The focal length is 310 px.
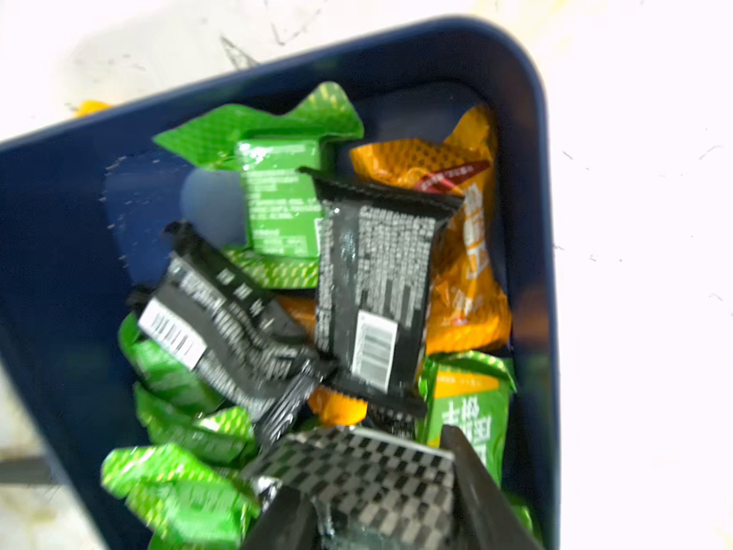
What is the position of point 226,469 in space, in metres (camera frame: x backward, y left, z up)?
(-0.146, 0.064, -0.083)

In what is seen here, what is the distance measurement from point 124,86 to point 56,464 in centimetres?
14.8

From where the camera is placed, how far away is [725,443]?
5.27 inches

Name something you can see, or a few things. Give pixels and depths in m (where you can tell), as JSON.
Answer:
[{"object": "black checker-printed foil packet", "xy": [351, 457]}, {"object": "shallow navy-blue storage box", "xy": [42, 238], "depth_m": 0.130}]

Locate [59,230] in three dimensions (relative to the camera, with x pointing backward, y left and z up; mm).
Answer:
(-136, 129, 17)

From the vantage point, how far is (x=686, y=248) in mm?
114

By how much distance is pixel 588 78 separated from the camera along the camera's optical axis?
105mm

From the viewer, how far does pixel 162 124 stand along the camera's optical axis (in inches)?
4.00

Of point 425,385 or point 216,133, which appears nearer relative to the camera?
point 216,133

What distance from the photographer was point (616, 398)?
0.452 ft

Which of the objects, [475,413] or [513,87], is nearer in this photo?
[513,87]

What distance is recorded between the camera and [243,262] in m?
0.129

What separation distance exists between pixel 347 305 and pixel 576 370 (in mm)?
111

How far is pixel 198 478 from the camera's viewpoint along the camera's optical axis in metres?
0.140

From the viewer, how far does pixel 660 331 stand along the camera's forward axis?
0.125 m

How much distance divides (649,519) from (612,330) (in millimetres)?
106

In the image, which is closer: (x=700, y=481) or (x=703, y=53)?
(x=703, y=53)

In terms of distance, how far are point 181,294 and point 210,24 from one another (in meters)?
0.101
